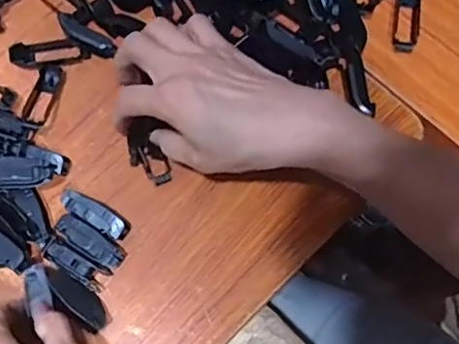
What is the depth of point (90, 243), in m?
0.36
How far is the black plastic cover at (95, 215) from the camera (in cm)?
37.2
